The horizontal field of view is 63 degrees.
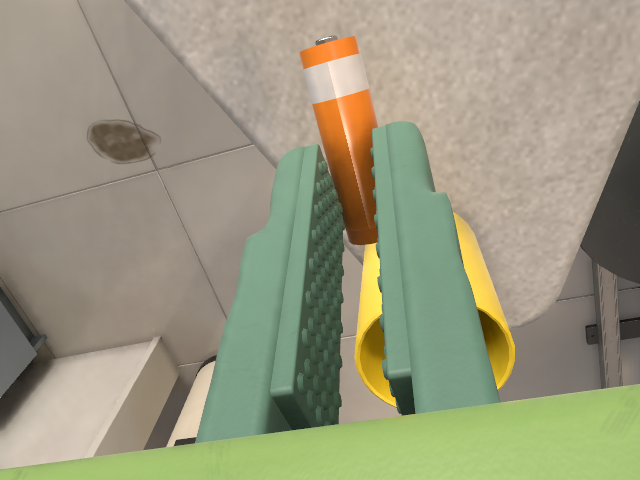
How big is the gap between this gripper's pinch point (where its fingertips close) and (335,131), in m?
0.019

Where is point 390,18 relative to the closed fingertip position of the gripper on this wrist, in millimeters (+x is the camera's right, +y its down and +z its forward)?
(26, -84, 121)

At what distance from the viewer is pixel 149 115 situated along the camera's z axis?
4.031 feet

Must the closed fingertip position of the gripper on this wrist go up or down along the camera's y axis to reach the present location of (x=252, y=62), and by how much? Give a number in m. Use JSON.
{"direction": "up", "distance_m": 0.068}

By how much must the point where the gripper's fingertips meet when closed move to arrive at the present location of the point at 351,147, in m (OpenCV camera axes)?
(-0.002, 0.005, -0.018)

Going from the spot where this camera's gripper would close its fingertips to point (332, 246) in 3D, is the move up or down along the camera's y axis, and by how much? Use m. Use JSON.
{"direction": "down", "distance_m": 0.028}

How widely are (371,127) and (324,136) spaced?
0.012 meters

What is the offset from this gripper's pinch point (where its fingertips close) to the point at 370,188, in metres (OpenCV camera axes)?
(0.002, 0.014, -0.015)

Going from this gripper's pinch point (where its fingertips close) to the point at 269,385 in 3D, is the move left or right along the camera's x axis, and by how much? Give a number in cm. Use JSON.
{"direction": "left", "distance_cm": 1.7}

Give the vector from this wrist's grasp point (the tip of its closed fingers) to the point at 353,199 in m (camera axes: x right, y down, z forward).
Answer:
(-0.002, 0.017, -0.013)

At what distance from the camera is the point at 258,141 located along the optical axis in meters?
0.305

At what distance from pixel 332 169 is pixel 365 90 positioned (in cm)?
2.0

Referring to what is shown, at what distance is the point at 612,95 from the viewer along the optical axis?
0.891ft

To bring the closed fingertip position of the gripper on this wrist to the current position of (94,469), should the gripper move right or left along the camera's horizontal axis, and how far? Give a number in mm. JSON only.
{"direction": "left", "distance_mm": 34}

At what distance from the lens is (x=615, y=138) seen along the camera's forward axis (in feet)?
0.927

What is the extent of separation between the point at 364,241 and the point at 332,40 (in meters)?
0.049

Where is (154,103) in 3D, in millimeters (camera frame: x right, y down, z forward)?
(-382, -315, 1213)

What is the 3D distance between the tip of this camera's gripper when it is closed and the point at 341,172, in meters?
0.019

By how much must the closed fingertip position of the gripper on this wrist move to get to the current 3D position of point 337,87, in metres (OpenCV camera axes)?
(-0.006, -0.008, -0.022)

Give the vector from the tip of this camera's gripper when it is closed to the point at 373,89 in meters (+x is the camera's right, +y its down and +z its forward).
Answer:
(0.019, -0.054, 0.139)
